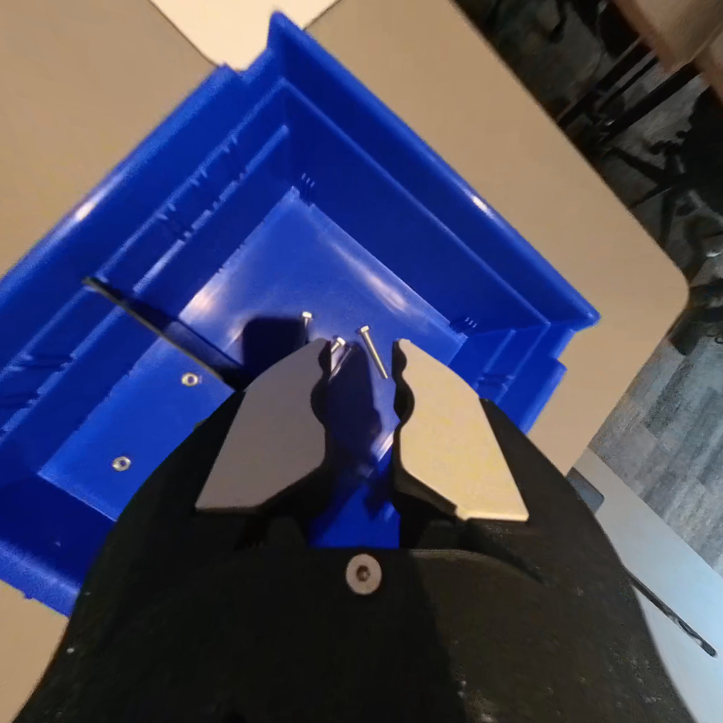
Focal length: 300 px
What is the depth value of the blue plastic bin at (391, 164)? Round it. Around 0.16 m.
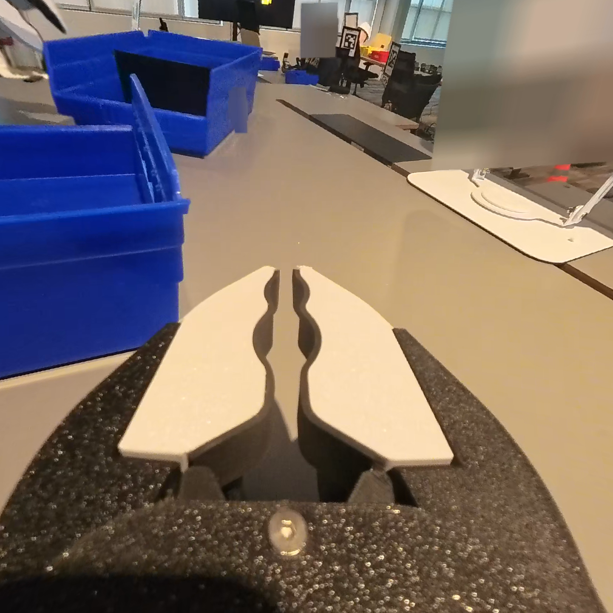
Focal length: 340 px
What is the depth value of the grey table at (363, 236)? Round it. Around 0.36 m.
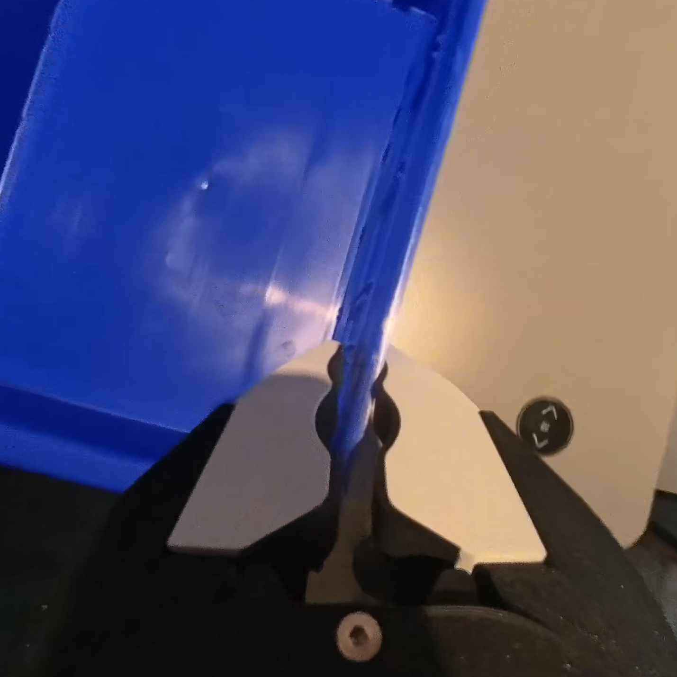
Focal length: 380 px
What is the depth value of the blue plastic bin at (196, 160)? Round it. Around 0.22 m.
